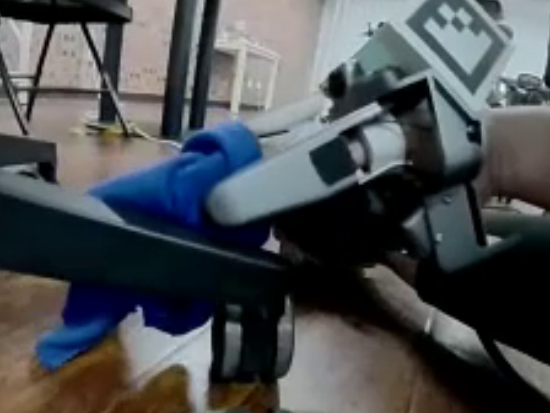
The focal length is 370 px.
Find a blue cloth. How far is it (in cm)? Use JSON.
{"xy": [170, 190], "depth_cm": 18.7}
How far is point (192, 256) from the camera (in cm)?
18.5
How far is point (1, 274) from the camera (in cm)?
31.1
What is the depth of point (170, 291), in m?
0.187
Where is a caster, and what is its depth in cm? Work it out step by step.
Location: (251, 345)
Edges: (212, 340), (293, 340)
Apparent span = 293 - 212 = 81 px
Physical span ~ 5.0 cm
Distance from the camera = focal length * physical span / apparent span = 370 * 5.0 / 81 = 22.8 cm
